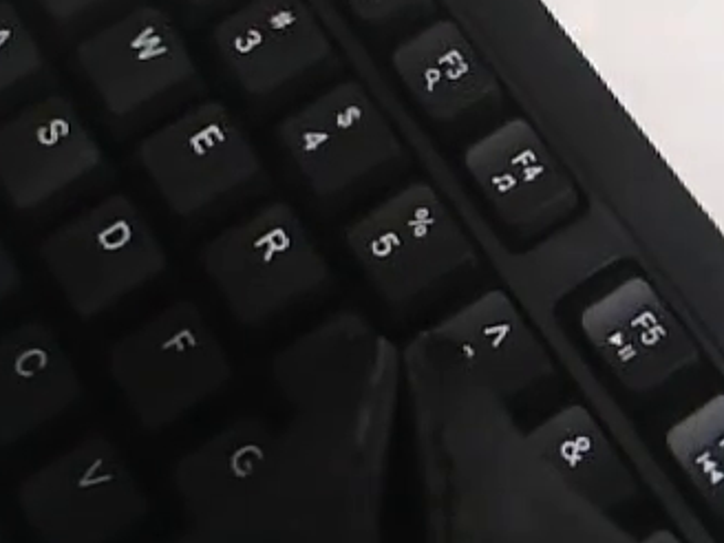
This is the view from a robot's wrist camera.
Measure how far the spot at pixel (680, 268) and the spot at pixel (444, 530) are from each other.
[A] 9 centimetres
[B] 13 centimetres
[A] 9 centimetres

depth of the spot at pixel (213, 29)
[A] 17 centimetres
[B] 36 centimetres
[A] 17 centimetres

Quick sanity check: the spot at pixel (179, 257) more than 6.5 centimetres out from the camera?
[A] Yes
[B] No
[A] Yes

